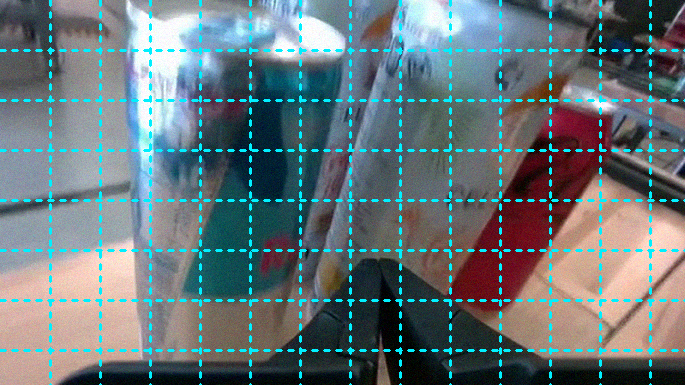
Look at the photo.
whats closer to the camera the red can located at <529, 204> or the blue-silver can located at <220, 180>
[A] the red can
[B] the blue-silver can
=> B
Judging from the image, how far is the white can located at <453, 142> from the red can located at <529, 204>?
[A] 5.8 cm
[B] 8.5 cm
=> B
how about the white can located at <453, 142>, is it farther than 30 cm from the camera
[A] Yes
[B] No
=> B
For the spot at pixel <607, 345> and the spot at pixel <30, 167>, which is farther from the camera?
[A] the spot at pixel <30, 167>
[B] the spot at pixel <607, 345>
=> A
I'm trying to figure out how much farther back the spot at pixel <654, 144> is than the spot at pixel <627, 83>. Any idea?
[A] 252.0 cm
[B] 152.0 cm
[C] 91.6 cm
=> C
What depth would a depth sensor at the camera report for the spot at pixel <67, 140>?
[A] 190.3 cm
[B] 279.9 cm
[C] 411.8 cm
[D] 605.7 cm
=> A
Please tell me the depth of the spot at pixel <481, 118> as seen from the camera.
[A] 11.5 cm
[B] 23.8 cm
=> A
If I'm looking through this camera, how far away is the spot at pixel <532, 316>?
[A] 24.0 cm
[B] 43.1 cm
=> A
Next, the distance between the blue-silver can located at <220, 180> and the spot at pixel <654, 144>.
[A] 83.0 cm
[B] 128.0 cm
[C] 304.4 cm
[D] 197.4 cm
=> C
